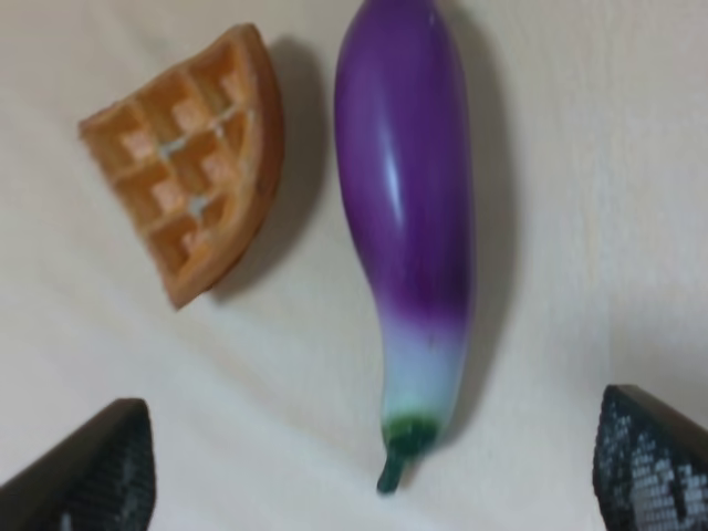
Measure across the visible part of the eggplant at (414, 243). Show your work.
Real size: about 4.3 cm
Endpoints: (355, 248), (474, 239)
Size in pixels = sqrt((474 - 355)^2 + (248 - 239)^2) = 119 px
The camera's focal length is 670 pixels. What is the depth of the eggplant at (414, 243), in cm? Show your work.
Distance from the camera = focal length * real size / size in pixels = 670 * 4.3 / 119 = 24.2 cm
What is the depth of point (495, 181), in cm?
27.7
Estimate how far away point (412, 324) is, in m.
0.243
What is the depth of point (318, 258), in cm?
28.5
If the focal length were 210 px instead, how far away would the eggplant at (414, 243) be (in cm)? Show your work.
Distance from the camera = focal length * real size / size in pixels = 210 * 4.3 / 119 = 7.6 cm
